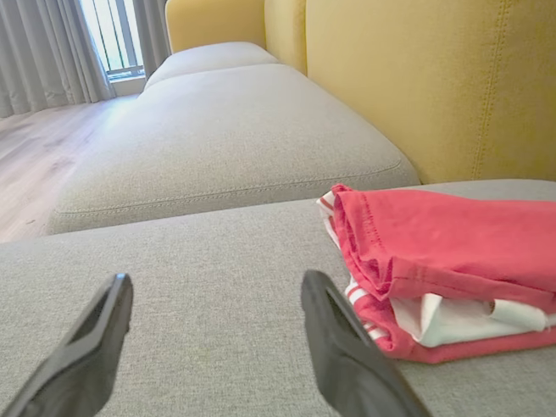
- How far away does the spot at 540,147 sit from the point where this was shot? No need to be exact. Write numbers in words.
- fifty-six centimetres
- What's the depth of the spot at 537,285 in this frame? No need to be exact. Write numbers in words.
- twenty-three centimetres
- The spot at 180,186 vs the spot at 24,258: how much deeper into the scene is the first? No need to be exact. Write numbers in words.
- twenty-three centimetres
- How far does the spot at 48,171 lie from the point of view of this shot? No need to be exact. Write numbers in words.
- one hundred eighty-four centimetres
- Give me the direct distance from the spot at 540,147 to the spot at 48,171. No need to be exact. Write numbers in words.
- one hundred eighty-nine centimetres
